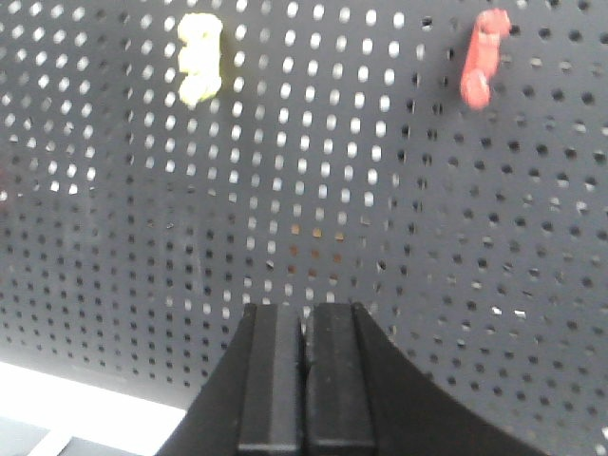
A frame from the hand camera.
| pixel (x=66, y=297) distance from lens | 0.408 m |
| pixel (x=170, y=181) camera distance | 0.350 m |
| d_depth(pixel (x=252, y=159), pixel (x=593, y=148)) | 0.051 m |
| pixel (x=593, y=148) distance from pixel (x=170, y=181) | 0.278 m |
| measured depth of pixel (x=603, y=256) | 0.297 m |
| depth to pixel (x=337, y=231) | 0.329 m |
| distance from camera to pixel (x=429, y=190) | 0.304 m |
| spatial distance pixel (x=429, y=190) to pixel (x=603, y=256) | 0.114 m |
